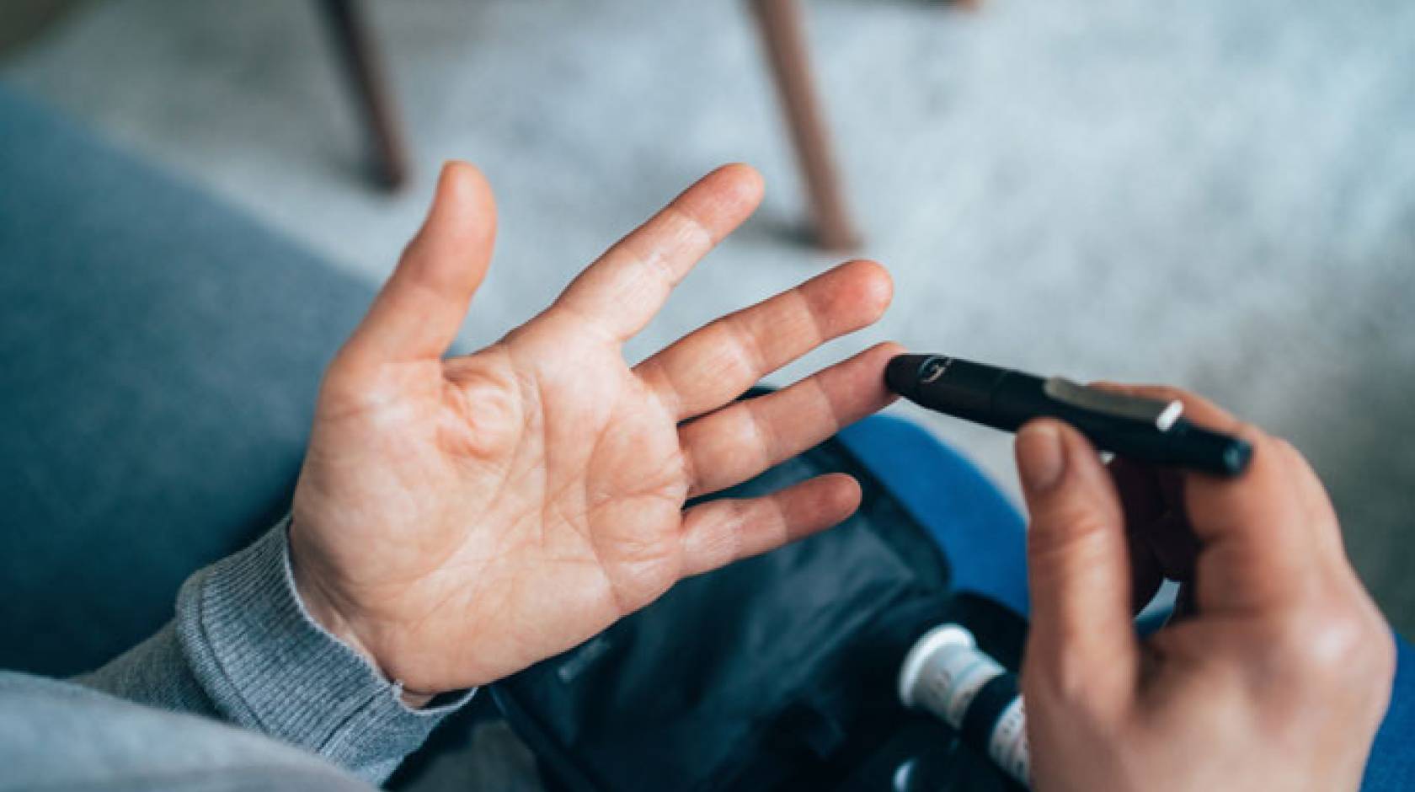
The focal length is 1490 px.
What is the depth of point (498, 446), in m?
0.43
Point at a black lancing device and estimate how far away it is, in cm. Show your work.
Position in the image: (1065, 406)
Endpoints: (884, 369), (1250, 454)
Span in pixels = √((1250 − 884)² + (454 − 369)²) = 376 px
Physical span ≈ 10.0 cm
Distance = focal length × physical span ÷ span in pixels = 1490 × 10.0 ÷ 376 = 39.6 cm
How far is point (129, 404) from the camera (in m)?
0.58
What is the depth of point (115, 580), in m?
0.54
